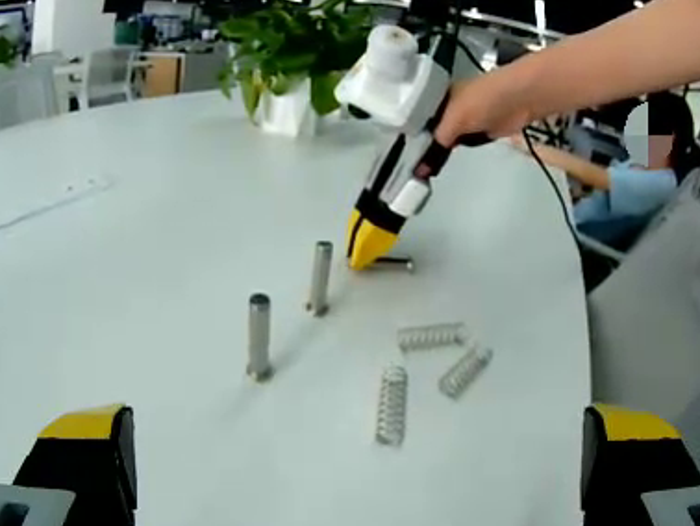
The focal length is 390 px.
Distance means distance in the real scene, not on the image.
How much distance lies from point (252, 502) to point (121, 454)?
0.110 meters

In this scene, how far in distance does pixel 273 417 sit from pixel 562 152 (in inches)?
43.68

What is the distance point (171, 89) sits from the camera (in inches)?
165.45

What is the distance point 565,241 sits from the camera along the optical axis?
20.06 inches

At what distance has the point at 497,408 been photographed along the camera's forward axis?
0.236 m

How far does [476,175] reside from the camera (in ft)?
2.393

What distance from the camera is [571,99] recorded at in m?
0.259

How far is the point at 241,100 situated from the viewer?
1075mm

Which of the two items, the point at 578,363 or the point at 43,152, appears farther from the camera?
the point at 43,152

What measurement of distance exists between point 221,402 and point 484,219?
433mm

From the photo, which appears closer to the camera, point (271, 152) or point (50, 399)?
point (50, 399)

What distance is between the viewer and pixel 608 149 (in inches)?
90.22

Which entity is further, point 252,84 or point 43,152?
point 252,84

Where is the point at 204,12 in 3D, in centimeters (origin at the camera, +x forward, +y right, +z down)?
(526.0, -244.5, -416.5)

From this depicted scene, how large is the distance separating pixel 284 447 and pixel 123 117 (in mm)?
894

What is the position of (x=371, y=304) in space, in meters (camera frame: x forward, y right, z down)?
(0.318, 0.017, 0.034)

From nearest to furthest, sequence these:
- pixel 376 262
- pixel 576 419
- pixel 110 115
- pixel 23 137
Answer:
pixel 576 419 < pixel 376 262 < pixel 23 137 < pixel 110 115

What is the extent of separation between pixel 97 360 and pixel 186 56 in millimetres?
4967

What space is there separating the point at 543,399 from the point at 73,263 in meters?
0.401

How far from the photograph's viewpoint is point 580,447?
207 millimetres

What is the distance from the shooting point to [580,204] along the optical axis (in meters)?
1.058

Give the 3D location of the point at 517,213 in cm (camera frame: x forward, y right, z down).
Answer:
(57.3, 26.3, -7.5)

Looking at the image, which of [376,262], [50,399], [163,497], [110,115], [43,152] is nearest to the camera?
[163,497]
